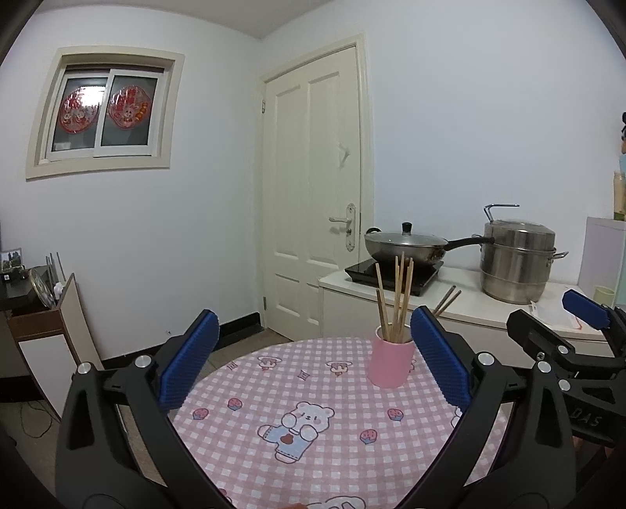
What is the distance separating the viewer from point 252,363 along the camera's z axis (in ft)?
1.514

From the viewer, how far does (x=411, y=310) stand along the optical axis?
2.008 ft

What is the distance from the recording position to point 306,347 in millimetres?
530

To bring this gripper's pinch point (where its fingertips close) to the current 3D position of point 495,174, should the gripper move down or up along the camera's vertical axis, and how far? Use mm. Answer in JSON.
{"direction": "up", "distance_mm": 315}

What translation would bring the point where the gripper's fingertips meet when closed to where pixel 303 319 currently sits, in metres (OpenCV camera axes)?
(-0.084, 0.505, 1.492)

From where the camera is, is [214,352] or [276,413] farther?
[214,352]

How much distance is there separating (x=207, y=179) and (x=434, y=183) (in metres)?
1.376

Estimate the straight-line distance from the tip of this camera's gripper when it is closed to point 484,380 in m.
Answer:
0.094

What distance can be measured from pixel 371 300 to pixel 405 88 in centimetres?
100.6

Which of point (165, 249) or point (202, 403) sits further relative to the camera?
point (165, 249)

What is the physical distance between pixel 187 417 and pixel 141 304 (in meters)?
1.296

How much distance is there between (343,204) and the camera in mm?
1296

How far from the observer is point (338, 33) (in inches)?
44.09

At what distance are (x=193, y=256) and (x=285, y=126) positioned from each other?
107.3 cm

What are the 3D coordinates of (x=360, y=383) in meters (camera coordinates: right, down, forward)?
(0.088, 0.271, 0.402)

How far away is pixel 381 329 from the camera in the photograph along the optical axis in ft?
1.403

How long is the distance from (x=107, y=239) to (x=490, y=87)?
212.6 cm

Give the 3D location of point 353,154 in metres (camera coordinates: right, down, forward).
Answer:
(0.200, -0.460, 1.213)

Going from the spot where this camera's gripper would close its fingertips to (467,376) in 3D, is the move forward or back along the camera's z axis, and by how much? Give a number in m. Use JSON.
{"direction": "back", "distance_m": 0.068}

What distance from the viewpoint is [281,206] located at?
5.317 feet

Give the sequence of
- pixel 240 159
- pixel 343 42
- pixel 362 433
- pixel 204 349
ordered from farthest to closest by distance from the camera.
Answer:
pixel 240 159, pixel 343 42, pixel 362 433, pixel 204 349

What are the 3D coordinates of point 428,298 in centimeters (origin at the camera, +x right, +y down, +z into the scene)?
(33.4, 16.7, 64.6)

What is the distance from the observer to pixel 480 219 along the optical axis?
85.1 centimetres

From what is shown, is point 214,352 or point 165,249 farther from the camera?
point 214,352

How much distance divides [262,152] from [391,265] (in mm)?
1326

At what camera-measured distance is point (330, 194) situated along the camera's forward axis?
1347mm

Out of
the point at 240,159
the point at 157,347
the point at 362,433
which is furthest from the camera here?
the point at 240,159
